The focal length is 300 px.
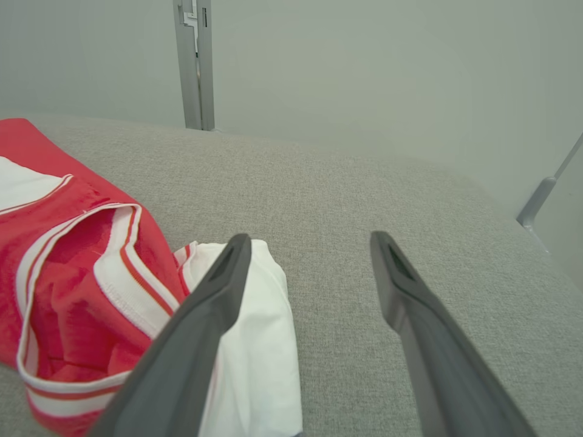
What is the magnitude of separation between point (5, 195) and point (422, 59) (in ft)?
2.494

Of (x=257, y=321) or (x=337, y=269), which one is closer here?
(x=257, y=321)

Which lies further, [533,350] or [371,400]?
[533,350]

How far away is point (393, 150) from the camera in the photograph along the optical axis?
2.600ft

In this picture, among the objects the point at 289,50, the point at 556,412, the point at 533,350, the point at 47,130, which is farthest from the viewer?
the point at 289,50

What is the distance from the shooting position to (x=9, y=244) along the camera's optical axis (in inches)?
7.07

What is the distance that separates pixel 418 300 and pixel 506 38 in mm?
826

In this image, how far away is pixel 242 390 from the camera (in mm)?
153

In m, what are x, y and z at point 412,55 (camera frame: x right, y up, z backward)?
(0.272, 0.367, -0.657)

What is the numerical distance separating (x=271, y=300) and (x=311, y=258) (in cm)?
7.4

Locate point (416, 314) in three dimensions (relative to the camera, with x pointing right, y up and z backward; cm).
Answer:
(3.1, -2.4, -7.2)

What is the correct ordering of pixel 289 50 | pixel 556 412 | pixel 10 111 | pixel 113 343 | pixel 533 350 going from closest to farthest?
pixel 113 343
pixel 556 412
pixel 533 350
pixel 10 111
pixel 289 50

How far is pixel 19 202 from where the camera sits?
0.771 ft

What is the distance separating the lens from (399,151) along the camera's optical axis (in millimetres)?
795

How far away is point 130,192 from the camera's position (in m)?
0.280

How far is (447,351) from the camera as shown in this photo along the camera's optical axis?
2.45 inches

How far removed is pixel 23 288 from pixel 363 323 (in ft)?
0.679

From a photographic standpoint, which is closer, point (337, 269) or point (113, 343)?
point (113, 343)

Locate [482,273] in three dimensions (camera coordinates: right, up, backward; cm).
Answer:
(17.4, -5.0, -26.6)

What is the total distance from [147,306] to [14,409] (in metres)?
0.087

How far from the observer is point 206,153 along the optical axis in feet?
1.207

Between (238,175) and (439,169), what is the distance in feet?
1.040

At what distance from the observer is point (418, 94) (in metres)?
0.707
